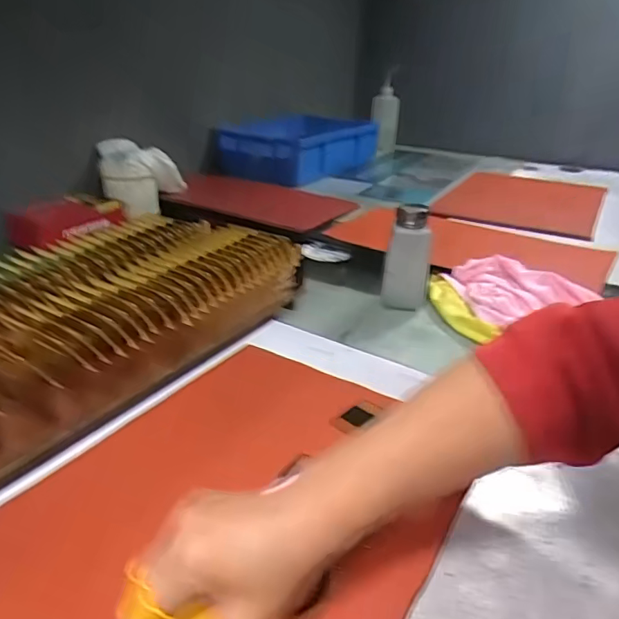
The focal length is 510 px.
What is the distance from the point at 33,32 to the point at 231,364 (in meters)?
1.185

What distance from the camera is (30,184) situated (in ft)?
3.954

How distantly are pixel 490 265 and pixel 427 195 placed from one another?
0.462 m

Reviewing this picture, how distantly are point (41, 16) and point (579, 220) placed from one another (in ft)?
4.460

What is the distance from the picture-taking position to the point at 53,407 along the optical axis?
38.5 cm

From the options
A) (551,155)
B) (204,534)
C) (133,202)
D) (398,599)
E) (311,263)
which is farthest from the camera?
(551,155)

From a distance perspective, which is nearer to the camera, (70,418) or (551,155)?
(70,418)

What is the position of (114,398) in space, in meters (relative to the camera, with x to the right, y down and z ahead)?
(-0.167, 0.076, 0.432)

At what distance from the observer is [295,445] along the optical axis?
425mm

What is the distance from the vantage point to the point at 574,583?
319mm

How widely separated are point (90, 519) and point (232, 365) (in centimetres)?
20.1

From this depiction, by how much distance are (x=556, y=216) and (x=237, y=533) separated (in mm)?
1146

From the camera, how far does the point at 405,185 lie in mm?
1188

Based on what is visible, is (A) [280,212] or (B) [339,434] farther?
(A) [280,212]

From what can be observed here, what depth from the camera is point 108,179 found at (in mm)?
940

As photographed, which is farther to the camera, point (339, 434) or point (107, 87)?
point (107, 87)

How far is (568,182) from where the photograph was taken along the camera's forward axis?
1.195m

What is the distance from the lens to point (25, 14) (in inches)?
48.71

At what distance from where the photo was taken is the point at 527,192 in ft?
3.907

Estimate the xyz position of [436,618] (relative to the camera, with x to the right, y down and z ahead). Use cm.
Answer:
(7.3, 17.9, 29.3)

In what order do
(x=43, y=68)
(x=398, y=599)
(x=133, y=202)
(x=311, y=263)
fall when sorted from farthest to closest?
(x=43, y=68)
(x=133, y=202)
(x=311, y=263)
(x=398, y=599)

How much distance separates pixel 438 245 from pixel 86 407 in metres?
0.639

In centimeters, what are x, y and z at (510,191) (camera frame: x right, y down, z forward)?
(47.5, -27.8, 121.7)
